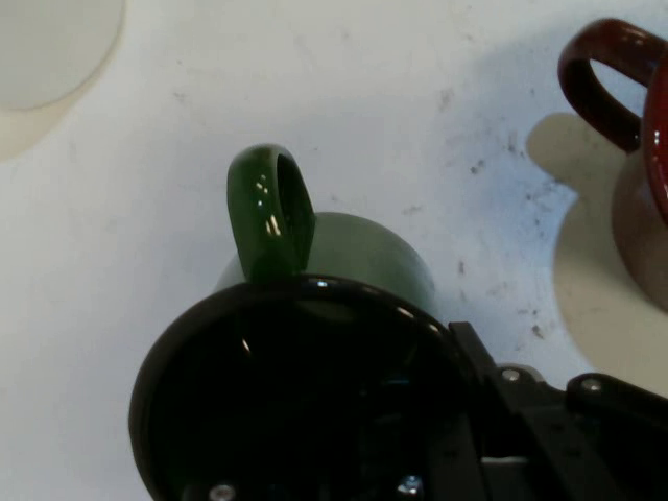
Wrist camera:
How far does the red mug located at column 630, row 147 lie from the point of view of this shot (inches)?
8.7 inches
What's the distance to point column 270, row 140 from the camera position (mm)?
279 millimeters
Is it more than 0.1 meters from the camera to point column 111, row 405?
Yep
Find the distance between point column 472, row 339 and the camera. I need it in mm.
161 millimeters
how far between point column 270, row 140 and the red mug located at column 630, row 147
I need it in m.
0.144 meters
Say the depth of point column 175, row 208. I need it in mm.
286 millimeters
